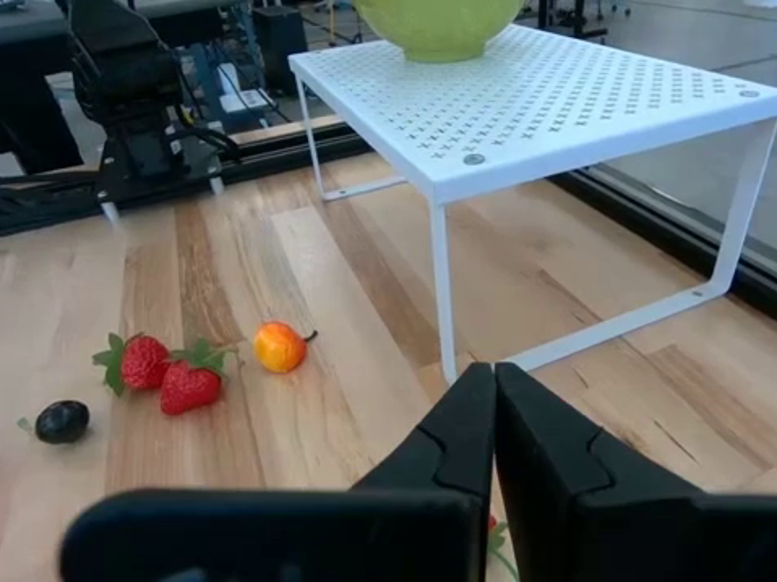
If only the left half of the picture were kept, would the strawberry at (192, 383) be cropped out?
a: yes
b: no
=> b
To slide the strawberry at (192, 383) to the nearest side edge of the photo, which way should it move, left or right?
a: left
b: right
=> a
